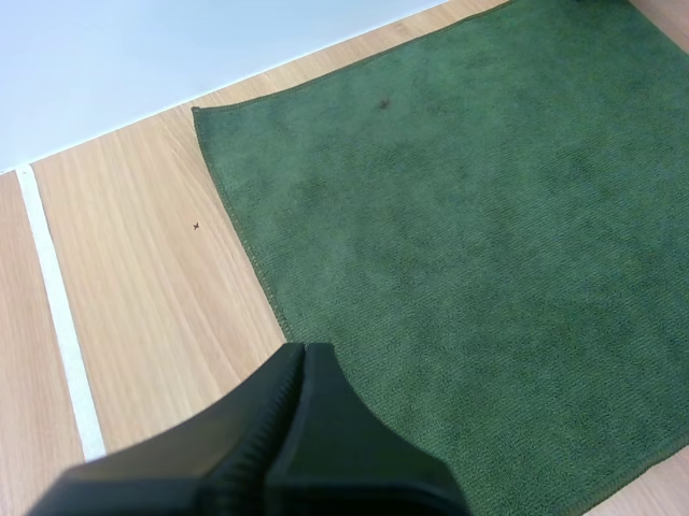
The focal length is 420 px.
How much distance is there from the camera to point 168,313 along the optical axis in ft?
0.91

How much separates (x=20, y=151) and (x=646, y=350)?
0.46 m

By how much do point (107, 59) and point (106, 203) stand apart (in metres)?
0.10

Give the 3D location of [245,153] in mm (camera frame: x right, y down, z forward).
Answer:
(-82, -80, 322)

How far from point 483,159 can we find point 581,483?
8.58 inches

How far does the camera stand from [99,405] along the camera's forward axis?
0.837 feet

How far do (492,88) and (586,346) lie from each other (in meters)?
0.21

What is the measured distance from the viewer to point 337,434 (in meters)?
0.07

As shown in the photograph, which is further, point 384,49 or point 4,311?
point 384,49

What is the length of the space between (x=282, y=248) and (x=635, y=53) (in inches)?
13.30

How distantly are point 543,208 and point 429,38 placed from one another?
7.28 inches

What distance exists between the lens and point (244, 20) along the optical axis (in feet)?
1.03

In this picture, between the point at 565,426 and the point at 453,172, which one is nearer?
the point at 565,426

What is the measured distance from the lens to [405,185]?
30.7 centimetres

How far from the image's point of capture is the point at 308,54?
0.36 metres

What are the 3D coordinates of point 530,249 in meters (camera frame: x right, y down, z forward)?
(0.121, -0.004, 0.284)

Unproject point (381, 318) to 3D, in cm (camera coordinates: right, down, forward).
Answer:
(1.9, 4.0, 26.9)

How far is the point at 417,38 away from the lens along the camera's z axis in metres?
0.36

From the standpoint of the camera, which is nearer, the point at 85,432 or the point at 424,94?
the point at 85,432

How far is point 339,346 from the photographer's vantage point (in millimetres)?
263

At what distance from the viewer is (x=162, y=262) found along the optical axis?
29.0 cm

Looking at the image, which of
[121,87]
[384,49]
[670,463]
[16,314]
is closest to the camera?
[670,463]

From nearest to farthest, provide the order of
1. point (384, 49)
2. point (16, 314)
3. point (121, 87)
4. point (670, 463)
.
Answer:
point (670, 463) → point (16, 314) → point (121, 87) → point (384, 49)
